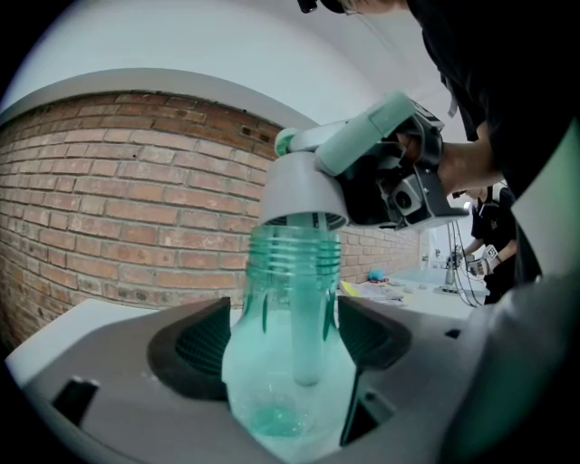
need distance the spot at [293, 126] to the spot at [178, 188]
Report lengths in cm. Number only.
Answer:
46
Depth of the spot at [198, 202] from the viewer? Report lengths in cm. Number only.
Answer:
35
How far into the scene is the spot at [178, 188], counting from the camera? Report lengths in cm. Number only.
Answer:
32
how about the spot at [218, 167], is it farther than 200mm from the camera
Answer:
yep
